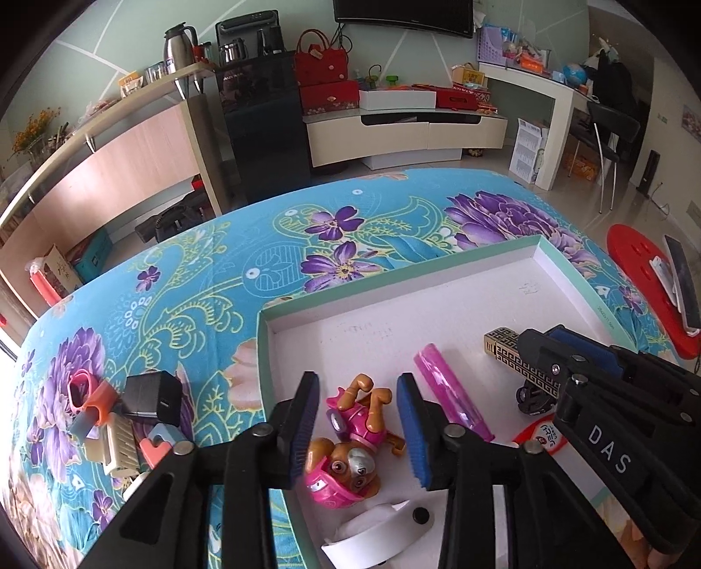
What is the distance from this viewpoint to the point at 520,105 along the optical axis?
1.369m

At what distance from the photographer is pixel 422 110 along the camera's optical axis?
42.85 inches

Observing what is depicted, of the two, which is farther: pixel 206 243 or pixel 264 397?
pixel 206 243

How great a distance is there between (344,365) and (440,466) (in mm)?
132

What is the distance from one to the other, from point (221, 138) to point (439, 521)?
5.043 ft

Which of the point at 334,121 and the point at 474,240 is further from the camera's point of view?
the point at 334,121

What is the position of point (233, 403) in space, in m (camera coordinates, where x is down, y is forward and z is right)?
(0.072, 0.180, -0.093)

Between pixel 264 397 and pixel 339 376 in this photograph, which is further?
pixel 339 376

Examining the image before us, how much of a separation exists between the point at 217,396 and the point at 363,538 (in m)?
0.151

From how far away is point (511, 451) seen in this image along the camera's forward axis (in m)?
0.066

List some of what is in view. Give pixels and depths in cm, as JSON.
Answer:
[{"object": "pink lighter", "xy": [451, 394], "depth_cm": 16.3}, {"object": "pink toy pup", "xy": [351, 442], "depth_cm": 13.3}, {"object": "black cube", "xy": [151, 396], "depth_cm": 15.5}]

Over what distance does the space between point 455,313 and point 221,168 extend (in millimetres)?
1251

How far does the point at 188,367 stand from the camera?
0.200m

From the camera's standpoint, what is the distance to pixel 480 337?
198 millimetres

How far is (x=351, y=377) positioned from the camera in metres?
0.187

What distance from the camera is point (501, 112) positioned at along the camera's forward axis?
138.7 cm

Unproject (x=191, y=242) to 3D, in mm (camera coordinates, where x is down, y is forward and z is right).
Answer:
(-86, 295, -213)

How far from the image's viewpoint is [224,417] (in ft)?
0.569
